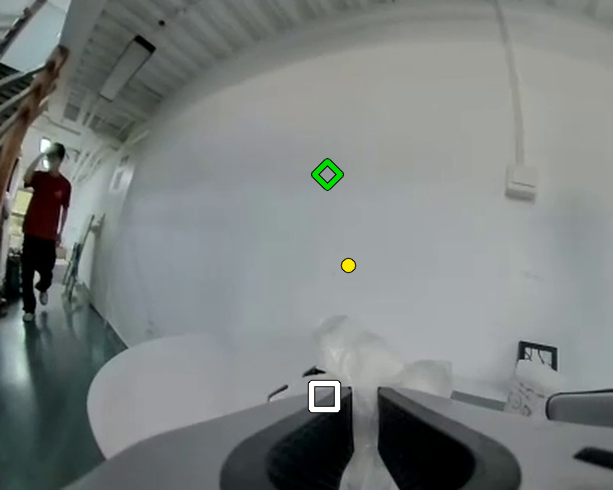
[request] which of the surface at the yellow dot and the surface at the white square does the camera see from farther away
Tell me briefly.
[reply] the surface at the yellow dot
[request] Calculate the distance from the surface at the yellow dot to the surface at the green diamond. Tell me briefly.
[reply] Around 35.4 cm.
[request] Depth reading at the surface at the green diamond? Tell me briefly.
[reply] It's about 82.9 cm away.
